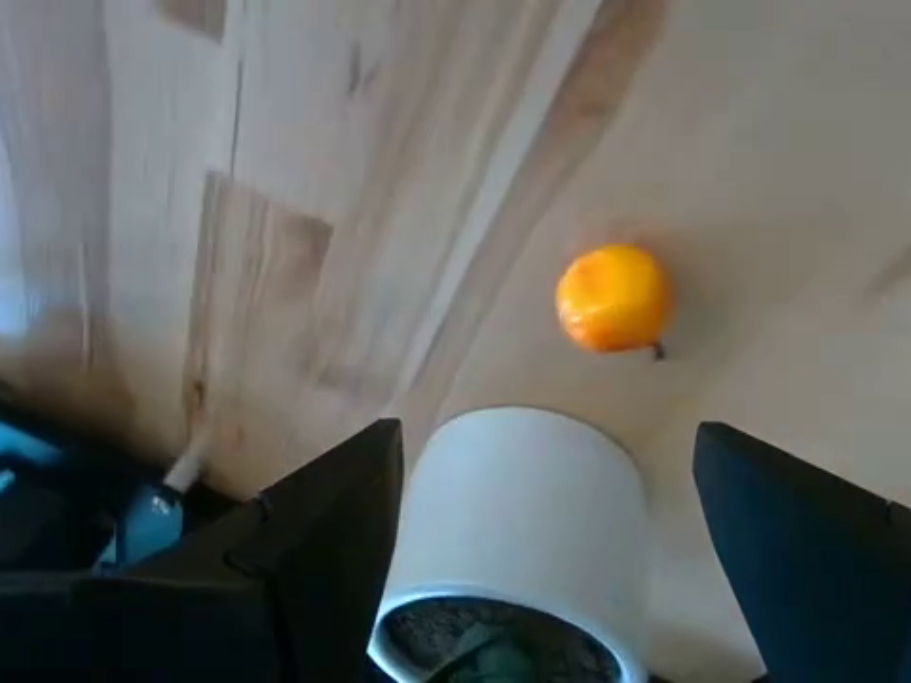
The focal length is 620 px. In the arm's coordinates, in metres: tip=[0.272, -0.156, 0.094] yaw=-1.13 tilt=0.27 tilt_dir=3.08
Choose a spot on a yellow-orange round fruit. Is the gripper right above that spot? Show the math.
Yellow-orange round fruit: at (613, 287)
Where the gripper would land: (562, 260)
Offset right in the picture: about 0.015 m
Offset up in the picture: about -0.001 m
Picture right, in the arm's axes = (cos(yaw), sin(yaw)) = (cos(-1.13), sin(-1.13)) = (0.427, -0.904)
Picture up, in the arm's axes = (-sin(yaw), cos(yaw)) = (0.904, 0.427)
Move = offset right * picture right + offset up * picture up = 0.015 * (0.427, -0.904) + (-0.001) * (0.904, 0.427) = (0.006, -0.014) m
Target = tip + move = (0.272, -0.156) + (0.006, -0.014) = (0.278, -0.170) m
Length of the move = sqrt(0.006^2 + (-0.014)^2) = 0.015 m
Lined up (within 0.02 m)? 0.015 < 0.02, so yes
